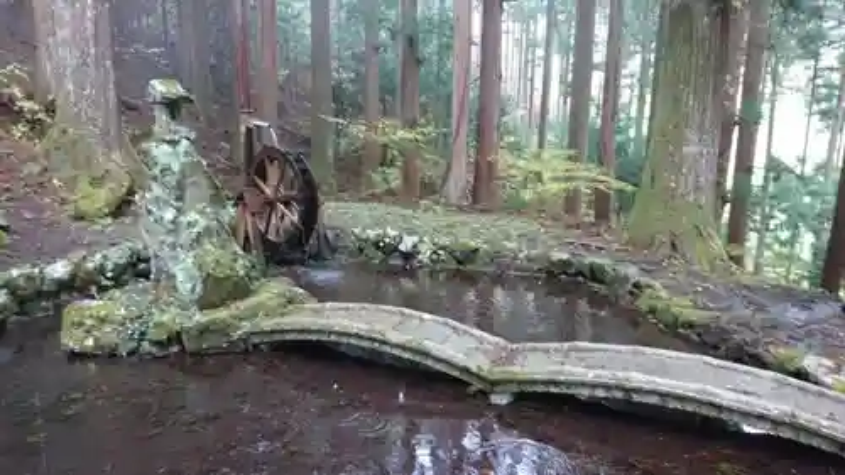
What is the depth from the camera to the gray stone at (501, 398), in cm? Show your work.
Edge pixels: (488, 398), (514, 397)
Real size across the view: about 20.1 cm
Size in the image = sqrt((514 - 488)^2 + (398 - 397)^2) = 26 px
Focal length: about 710 px
Distance = focal length * real size / size in the image = 710 * 20.1 / 26 = 548.9 cm
